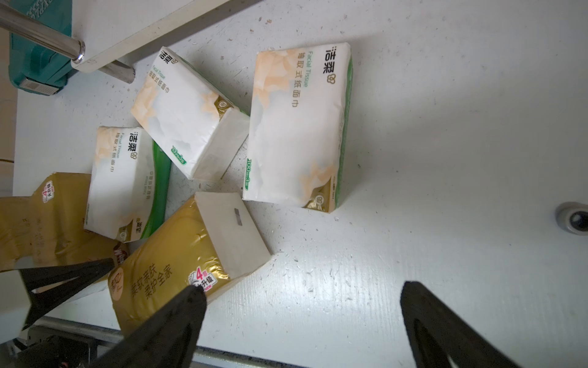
> How far should the end effector advance along its axis to be level with the white tissue pack located at column 303, row 78? [inches] Just the number.
5.5
> How far above or below the gripper's pointing line is the white tissue pack located at column 303, row 78 in the wrist camera image? [inches] Just the number. Positive means down.
-3.2
